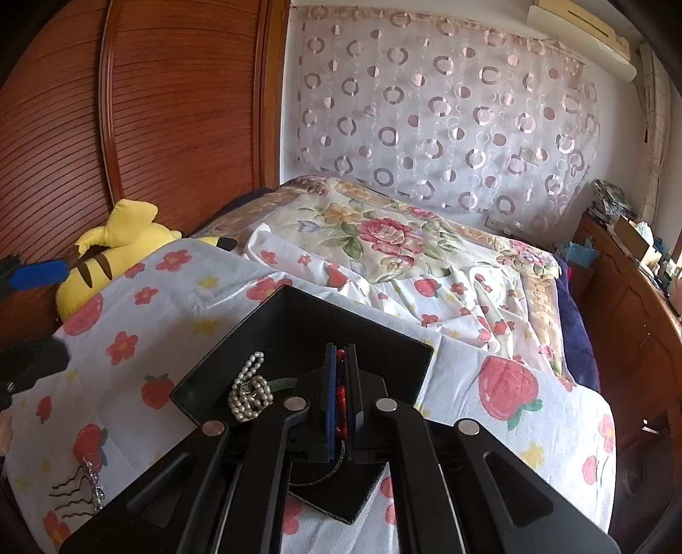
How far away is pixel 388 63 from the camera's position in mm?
1290

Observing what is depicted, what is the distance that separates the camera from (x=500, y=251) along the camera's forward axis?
97.0 centimetres

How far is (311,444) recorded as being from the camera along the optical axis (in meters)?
0.067

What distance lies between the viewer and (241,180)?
3.495 feet

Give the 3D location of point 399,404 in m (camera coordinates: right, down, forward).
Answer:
(0.020, 0.038, 0.079)

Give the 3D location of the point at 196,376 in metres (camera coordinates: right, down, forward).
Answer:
(-0.091, 0.056, 0.142)

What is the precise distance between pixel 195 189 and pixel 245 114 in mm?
404

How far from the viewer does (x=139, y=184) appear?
602mm

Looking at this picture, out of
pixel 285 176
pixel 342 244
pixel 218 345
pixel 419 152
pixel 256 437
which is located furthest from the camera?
pixel 285 176

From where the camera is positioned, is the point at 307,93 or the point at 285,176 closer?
the point at 307,93

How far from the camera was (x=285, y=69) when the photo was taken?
1530mm

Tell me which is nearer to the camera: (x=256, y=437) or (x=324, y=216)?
(x=256, y=437)

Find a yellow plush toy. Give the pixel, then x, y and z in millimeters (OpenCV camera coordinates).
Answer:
(115, 252), at (-540, -86, 458)

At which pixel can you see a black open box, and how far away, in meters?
(299, 315), 0.212 meters

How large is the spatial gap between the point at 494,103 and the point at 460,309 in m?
1.533

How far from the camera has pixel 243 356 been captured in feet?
0.609

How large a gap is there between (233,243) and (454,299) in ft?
2.091

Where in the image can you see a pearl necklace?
[249,392]

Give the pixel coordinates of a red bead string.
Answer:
(340,384)

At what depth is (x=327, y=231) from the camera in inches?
36.78

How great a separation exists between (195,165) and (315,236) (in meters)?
0.539
